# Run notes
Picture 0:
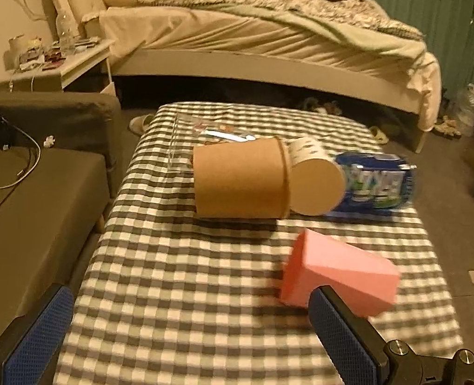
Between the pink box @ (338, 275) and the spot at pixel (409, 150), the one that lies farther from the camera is the spot at pixel (409, 150).
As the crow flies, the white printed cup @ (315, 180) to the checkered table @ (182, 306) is 7.2in.
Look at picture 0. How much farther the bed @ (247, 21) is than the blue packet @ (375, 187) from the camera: 34.6in.
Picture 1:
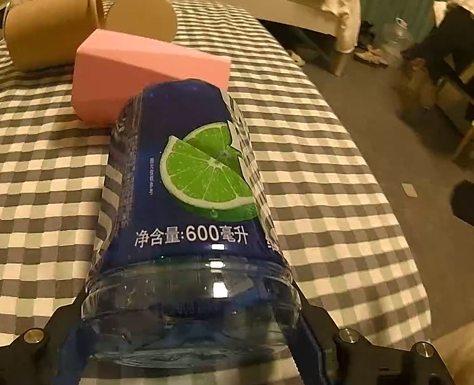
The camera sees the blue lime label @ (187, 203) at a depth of 3.1in.
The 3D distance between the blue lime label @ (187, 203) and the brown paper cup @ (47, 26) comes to 8.8in.
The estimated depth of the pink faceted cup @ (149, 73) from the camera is 6.0in.
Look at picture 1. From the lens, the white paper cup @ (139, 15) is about 8.8in away.
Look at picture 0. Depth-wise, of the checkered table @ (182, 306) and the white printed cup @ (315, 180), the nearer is the checkered table.
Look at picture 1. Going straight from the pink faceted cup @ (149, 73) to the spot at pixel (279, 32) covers 72.1in.
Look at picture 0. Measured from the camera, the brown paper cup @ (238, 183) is 10.1in away.
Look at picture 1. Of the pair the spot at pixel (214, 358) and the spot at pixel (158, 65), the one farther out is the spot at pixel (158, 65).
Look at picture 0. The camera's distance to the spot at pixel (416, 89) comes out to 49.9in.
